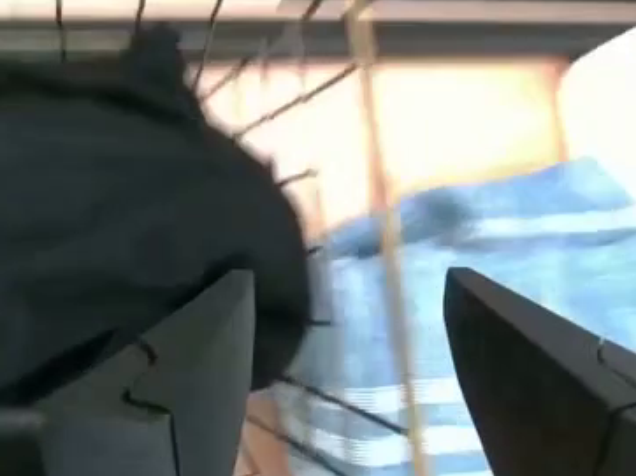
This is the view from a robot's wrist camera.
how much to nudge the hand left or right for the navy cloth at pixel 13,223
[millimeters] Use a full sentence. The left/right displacement of the navy cloth at pixel 13,223 relative to the tool tip is 86mm to the left.
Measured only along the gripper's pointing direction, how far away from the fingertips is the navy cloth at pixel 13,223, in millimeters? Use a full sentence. Moving straight along its axis, the tool tip reaches the level of the navy cloth at pixel 13,223 after 45mm.
